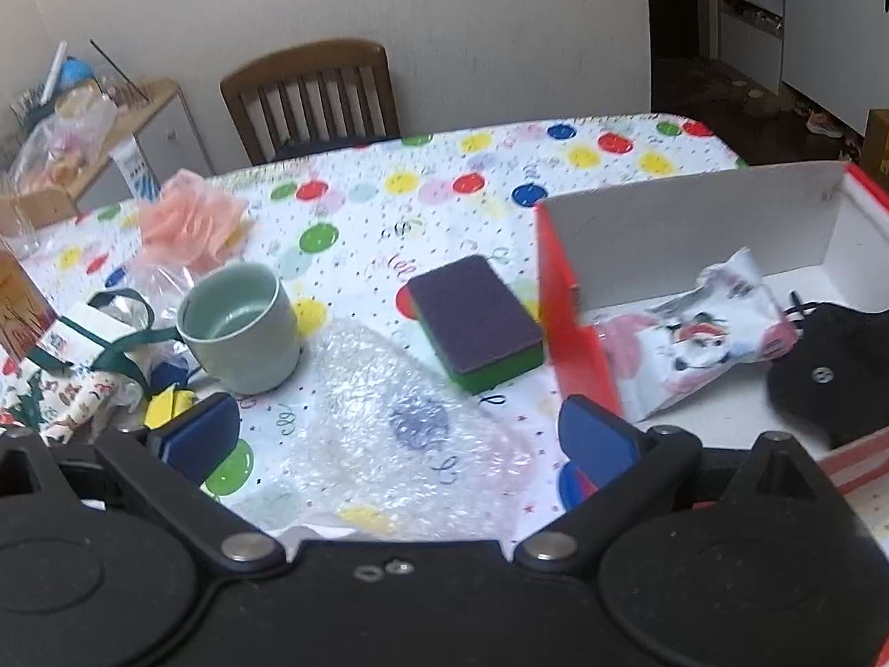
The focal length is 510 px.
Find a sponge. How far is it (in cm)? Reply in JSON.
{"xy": [482, 334], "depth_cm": 34.7}
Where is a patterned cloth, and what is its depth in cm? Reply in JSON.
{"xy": [349, 222], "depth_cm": 54.4}
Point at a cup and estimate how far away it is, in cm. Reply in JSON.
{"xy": [257, 358], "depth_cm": 35.1}
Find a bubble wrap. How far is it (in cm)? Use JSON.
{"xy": [398, 455], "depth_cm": 31.8}
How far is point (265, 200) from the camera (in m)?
0.62
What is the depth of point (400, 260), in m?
0.48
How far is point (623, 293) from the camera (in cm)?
36.2
